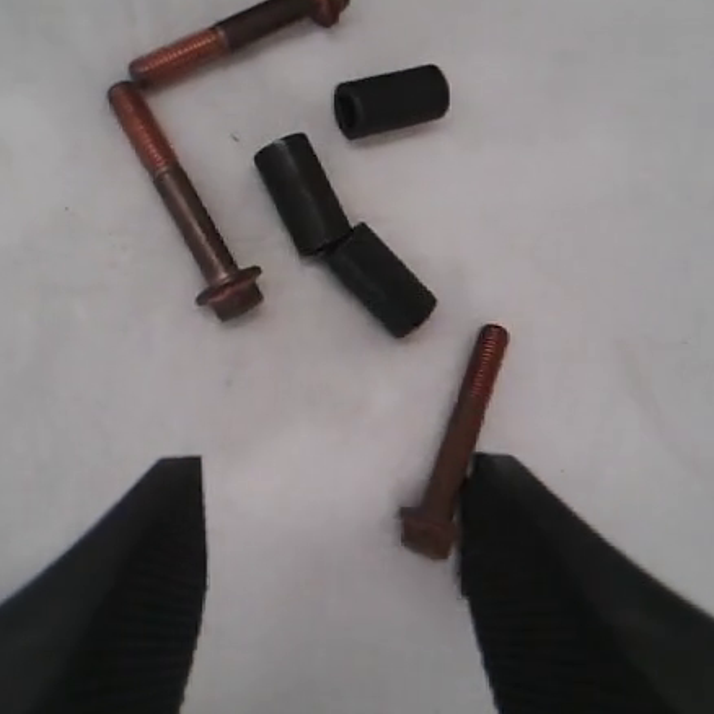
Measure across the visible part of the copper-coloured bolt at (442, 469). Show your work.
Real span ≈ 7.3 cm
Endpoints: (420, 553), (479, 331)
Span in the image = sqrt((479 - 420)^2 + (553 - 331)^2) = 230 px
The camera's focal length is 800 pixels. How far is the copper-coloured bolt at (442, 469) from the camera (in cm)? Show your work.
Distance = focal length * real span / span in the image = 800 * 7.3 / 230 = 25.4 cm
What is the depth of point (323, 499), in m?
0.244
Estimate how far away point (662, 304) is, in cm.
29.9
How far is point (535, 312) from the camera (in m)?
0.280
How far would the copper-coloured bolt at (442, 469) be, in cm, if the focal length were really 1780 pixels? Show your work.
Distance = focal length * real span / span in the image = 1780 * 7.3 / 230 = 56.5 cm
